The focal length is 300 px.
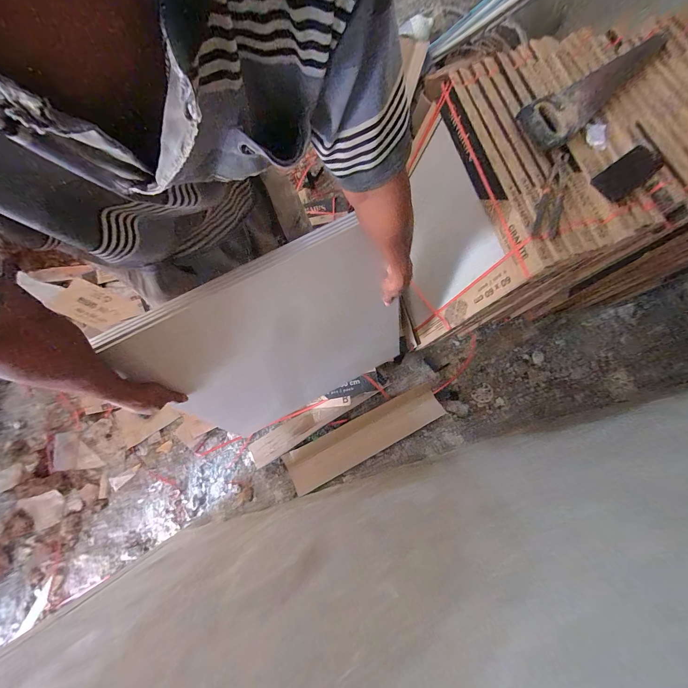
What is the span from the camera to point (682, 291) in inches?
39.84

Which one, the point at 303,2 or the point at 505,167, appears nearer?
the point at 303,2

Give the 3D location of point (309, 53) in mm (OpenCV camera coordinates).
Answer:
(-25, -214, 218)

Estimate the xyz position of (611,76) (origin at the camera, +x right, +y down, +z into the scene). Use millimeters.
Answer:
(805, -802, 886)

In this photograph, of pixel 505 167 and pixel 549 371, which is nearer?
pixel 505 167

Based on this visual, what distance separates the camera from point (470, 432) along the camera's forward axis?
1.09 m

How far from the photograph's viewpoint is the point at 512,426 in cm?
109.6

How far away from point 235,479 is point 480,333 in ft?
3.50

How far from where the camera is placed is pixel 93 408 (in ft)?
3.83

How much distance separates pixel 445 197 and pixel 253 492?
1.12 m

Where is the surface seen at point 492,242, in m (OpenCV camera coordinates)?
(0.378, -0.256, 0.749)

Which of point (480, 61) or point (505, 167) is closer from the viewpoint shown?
point (505, 167)

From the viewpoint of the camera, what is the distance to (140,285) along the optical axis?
0.51 m

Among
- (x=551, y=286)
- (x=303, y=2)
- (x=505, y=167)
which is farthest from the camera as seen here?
(x=551, y=286)

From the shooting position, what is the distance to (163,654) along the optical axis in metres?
0.36

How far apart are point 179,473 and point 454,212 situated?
127.4 cm

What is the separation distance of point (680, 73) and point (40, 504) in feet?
7.67

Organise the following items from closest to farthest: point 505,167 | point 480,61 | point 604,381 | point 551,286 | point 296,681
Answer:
point 296,681, point 505,167, point 480,61, point 551,286, point 604,381

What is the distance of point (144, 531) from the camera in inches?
41.15

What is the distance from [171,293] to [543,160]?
0.86 m

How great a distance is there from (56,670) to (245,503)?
0.62m

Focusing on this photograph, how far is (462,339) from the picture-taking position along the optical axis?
3.859ft

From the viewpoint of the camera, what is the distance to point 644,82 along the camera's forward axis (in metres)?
0.82
